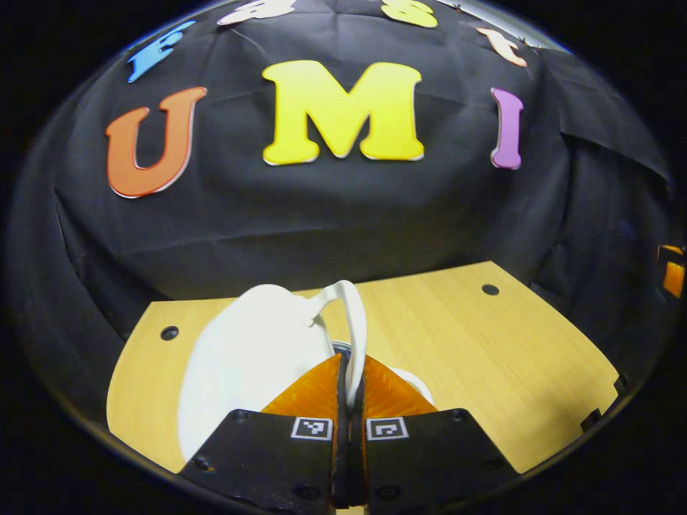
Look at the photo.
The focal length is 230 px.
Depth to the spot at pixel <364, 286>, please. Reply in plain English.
Maybe 565 millimetres.
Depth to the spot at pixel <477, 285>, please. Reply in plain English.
Maybe 536 millimetres.
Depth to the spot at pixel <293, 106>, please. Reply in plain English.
Maybe 346 millimetres.
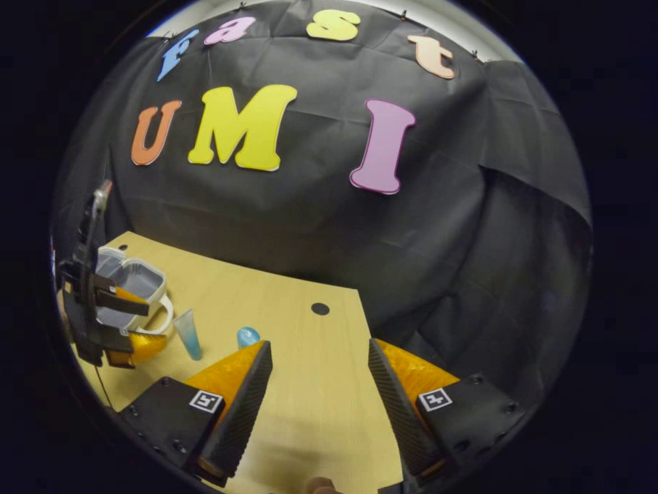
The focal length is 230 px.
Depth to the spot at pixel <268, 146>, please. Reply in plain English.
Maybe 611 millimetres.
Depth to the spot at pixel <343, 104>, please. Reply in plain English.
Maybe 566 millimetres.
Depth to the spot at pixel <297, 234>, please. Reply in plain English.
Maybe 729 millimetres.
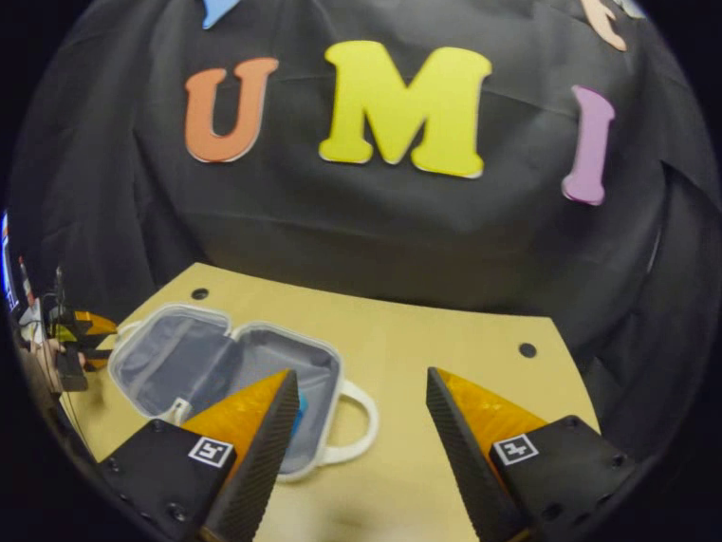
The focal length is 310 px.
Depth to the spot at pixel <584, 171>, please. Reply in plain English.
Maybe 528 millimetres.
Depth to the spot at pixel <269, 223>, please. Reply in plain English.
Maybe 757 millimetres.
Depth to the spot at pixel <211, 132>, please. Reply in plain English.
Maybe 671 millimetres.
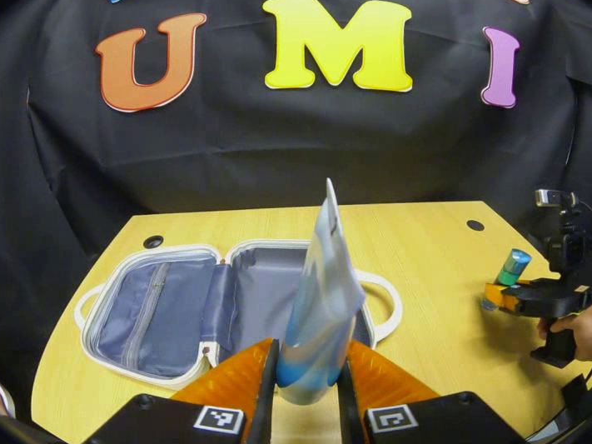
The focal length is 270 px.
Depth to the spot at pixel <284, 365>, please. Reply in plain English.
Maybe 110 millimetres.
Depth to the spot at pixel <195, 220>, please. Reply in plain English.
Maybe 643 millimetres.
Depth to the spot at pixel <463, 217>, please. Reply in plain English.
Maybe 628 millimetres.
